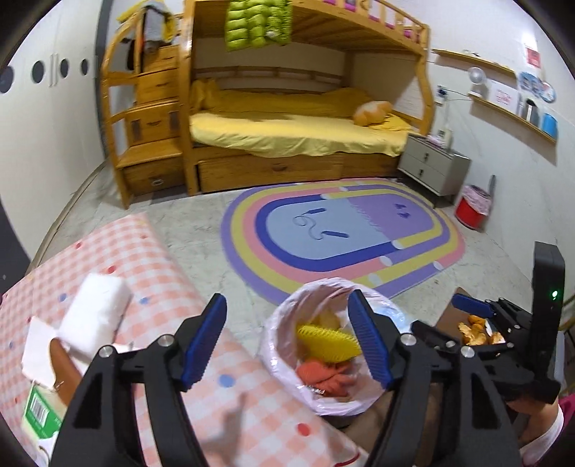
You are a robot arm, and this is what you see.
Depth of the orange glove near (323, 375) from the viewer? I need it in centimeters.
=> approximately 45.7 cm
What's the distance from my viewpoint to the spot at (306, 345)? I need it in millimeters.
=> approximately 455 mm
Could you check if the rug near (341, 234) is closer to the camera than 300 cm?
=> yes
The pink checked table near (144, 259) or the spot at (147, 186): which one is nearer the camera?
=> the pink checked table near (144, 259)
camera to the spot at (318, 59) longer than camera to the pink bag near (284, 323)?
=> yes
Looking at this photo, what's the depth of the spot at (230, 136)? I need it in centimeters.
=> approximately 103.9 cm
